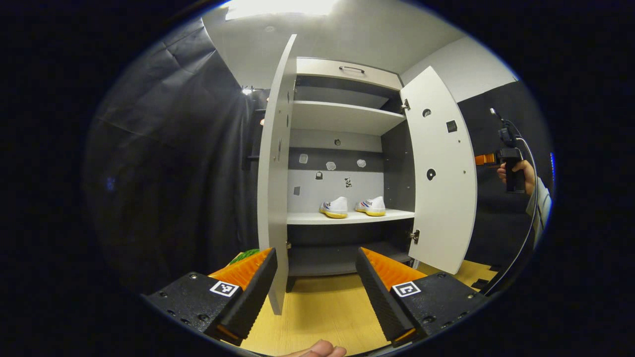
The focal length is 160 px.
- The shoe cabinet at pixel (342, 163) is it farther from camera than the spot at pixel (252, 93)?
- Nope
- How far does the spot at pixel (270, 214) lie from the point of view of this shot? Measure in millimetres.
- 207 mm
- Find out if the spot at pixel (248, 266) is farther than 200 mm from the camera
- Nope
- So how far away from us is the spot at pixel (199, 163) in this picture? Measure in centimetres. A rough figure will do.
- 63 cm
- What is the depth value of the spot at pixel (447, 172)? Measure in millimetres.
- 341 mm
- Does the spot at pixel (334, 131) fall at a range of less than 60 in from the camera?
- Yep
